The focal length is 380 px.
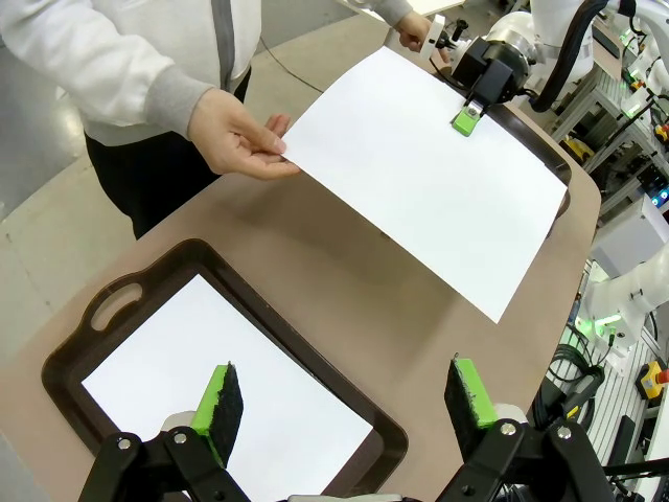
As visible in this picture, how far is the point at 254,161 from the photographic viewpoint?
0.375 m

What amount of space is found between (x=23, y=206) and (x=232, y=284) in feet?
5.035

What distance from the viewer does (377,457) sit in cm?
42.5

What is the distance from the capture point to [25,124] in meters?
1.449

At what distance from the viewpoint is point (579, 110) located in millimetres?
1637

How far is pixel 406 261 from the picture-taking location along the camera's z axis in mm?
561

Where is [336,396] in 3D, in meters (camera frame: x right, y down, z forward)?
(0.004, 0.176, 0.447)

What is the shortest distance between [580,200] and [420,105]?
0.591m

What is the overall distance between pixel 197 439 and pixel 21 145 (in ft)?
6.939

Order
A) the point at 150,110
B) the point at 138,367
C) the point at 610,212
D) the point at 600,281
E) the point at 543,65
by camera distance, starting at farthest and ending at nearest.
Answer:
the point at 610,212 > the point at 600,281 > the point at 543,65 > the point at 138,367 > the point at 150,110

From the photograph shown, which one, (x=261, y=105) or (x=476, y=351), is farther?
(x=261, y=105)

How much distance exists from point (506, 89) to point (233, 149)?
0.349m

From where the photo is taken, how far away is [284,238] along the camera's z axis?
1.735 feet

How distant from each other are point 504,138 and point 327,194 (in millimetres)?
276

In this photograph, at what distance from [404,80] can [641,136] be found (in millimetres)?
1980

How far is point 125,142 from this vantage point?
0.554 m

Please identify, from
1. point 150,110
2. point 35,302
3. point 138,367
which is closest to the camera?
point 150,110

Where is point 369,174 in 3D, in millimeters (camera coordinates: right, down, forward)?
(38, -85, 388)

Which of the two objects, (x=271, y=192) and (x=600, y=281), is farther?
(x=600, y=281)

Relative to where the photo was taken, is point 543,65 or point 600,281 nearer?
point 543,65

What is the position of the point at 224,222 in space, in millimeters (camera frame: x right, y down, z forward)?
(-153, -46, 517)

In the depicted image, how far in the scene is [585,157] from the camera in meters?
2.020

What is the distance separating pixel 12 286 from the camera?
45.07 inches
